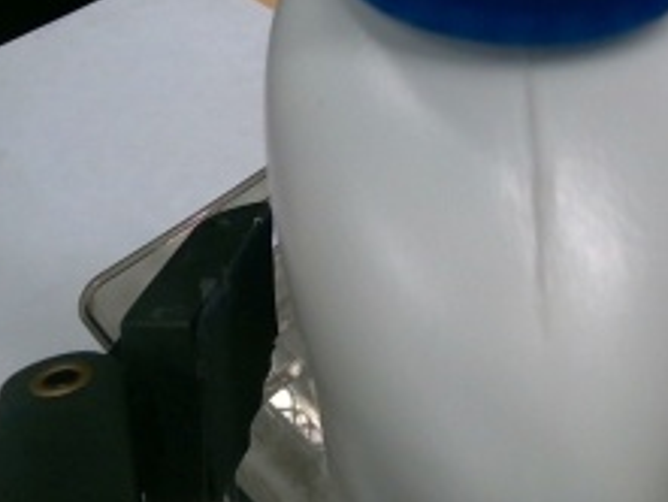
Checking the surface at (25, 46) against the surface at (28, 325), the farther from the camera turns out to be the surface at (25, 46).
The surface at (143, 46) appears at a camera distance of 0.402 meters.
The range from the camera to the surface at (234, 110) is 0.363 meters.
The surface at (74, 40) lies at roughly 0.410 meters from the camera.
The z-distance from the camera to the surface at (213, 119) is 0.359 meters.
